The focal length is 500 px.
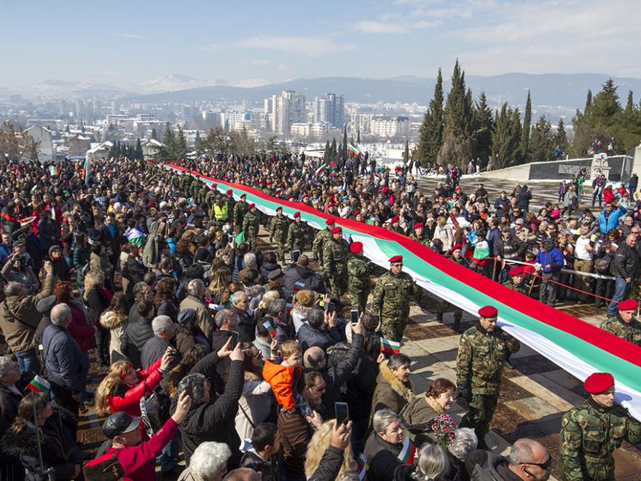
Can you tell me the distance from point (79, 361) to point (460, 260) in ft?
24.4

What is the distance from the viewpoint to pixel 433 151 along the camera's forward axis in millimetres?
51813

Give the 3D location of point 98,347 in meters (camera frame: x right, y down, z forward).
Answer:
(-3.20, 1.54, 7.11)

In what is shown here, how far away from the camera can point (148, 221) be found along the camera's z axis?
1195cm

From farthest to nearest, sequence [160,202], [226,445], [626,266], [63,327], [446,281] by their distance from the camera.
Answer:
[160,202] > [626,266] > [446,281] > [63,327] > [226,445]

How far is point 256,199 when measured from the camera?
16828 millimetres

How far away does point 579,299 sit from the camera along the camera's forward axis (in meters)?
10.8

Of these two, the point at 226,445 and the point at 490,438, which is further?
the point at 490,438

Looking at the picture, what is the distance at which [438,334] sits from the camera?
8.90 meters

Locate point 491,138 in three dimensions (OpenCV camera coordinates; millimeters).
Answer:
(17395, -10354, 50902)

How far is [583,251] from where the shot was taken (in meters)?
10.6

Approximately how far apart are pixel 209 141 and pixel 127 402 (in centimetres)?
6474

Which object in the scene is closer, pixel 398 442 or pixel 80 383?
pixel 398 442

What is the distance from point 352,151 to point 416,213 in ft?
76.5

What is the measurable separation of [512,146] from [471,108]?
556 centimetres

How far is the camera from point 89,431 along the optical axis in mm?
5659

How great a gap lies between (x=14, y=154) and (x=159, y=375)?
81.2 m

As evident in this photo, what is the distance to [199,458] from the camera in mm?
2987

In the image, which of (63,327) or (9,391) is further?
(63,327)

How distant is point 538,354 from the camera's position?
8.18 meters

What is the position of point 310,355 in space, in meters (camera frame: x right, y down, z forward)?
(-0.09, 1.01, 4.39)

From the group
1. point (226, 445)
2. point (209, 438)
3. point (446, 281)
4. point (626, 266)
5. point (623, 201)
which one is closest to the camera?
point (226, 445)

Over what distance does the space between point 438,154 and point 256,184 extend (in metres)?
30.5
